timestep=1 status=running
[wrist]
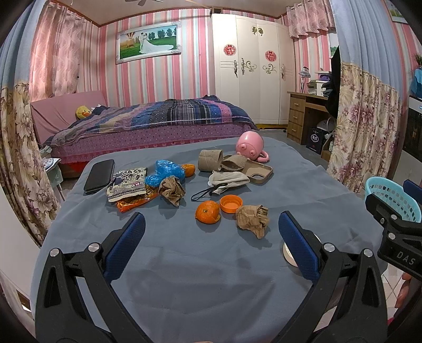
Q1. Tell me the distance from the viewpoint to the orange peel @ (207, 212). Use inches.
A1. About 10.0 inches.

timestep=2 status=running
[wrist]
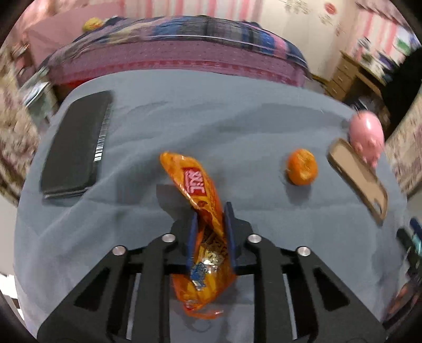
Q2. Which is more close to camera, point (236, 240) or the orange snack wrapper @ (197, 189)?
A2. Point (236, 240).

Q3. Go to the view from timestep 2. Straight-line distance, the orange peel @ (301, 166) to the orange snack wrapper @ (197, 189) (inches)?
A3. About 4.0 inches.

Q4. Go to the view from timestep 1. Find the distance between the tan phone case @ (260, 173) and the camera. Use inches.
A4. About 15.5 inches.

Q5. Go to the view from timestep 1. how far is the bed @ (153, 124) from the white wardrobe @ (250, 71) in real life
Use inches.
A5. About 81.2 inches.

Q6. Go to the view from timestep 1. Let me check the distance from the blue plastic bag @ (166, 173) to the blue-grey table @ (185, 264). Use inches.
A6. About 7.2 inches.

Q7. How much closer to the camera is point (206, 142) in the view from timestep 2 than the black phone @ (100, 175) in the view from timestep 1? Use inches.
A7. 8.5 inches.

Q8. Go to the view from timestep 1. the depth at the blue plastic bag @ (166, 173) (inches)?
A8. About 12.6 inches.

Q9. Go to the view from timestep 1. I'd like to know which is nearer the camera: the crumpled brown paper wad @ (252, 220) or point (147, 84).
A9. The crumpled brown paper wad @ (252, 220).

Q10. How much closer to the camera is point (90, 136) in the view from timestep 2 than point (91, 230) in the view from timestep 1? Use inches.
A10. 3.6 inches.

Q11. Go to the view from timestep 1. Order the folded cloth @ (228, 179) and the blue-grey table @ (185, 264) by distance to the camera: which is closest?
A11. The blue-grey table.

